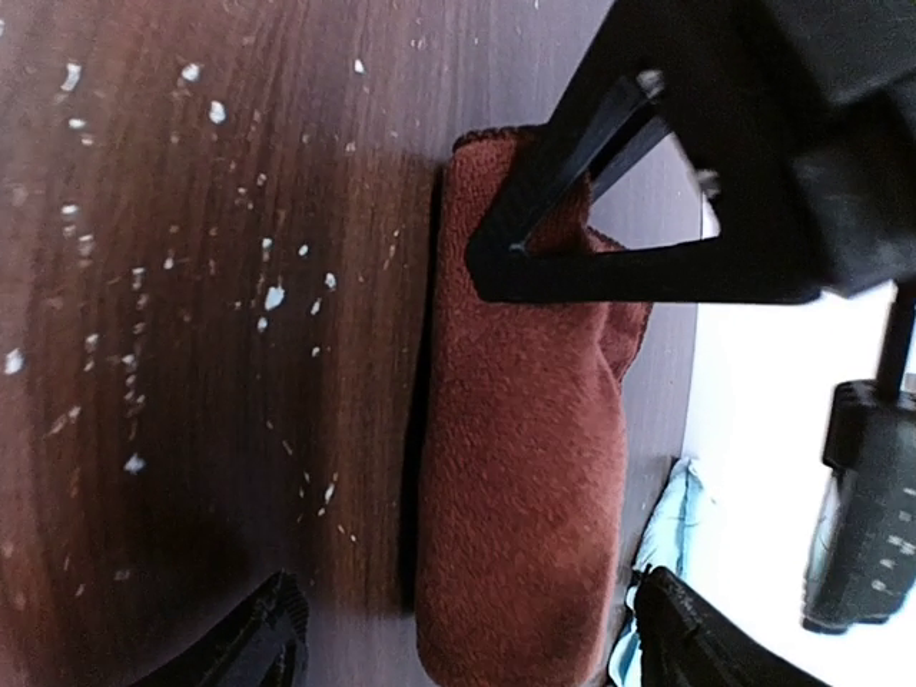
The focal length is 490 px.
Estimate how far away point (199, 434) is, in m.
0.084
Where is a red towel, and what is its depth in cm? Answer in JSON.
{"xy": [523, 468], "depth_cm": 10.7}
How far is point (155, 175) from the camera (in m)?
0.071
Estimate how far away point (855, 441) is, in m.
0.069
